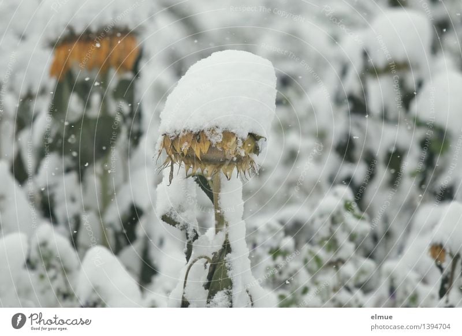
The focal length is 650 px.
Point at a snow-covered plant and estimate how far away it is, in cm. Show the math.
Location: (216, 163)
Endpoints: (208, 305), (222, 52)
Span in pixels = sqrt((222 - 208)**2 + (305 - 52)**2) = 253 px
Real span ~ 38.0 cm
Depth = focal length * real span / span in pixels = 650 * 38.0 / 253 = 97.6 cm
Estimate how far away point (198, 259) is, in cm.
97.9
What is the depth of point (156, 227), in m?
1.366
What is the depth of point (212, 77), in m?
1.023
